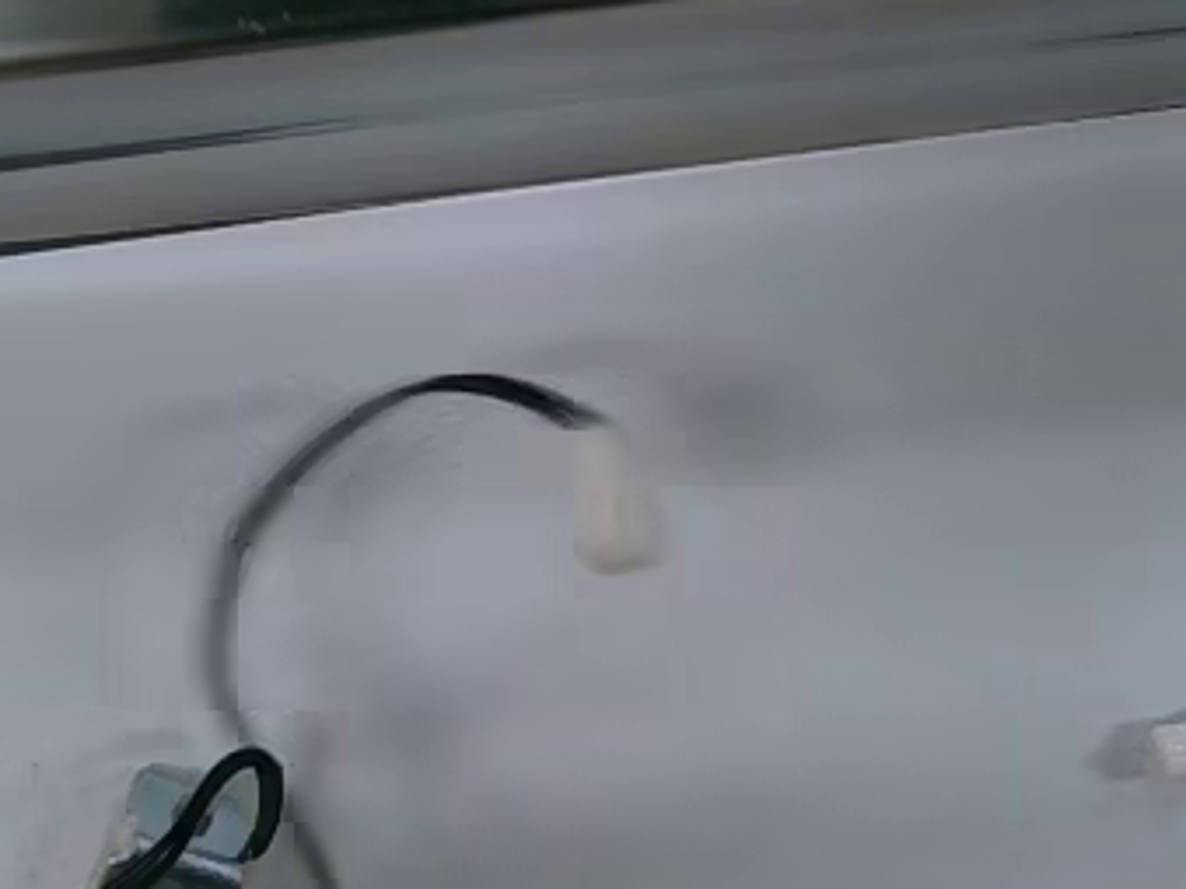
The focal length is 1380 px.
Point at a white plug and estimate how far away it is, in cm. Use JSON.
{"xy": [620, 512], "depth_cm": 10.9}
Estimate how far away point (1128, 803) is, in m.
0.12
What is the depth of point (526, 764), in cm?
11.4
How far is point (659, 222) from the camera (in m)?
0.10
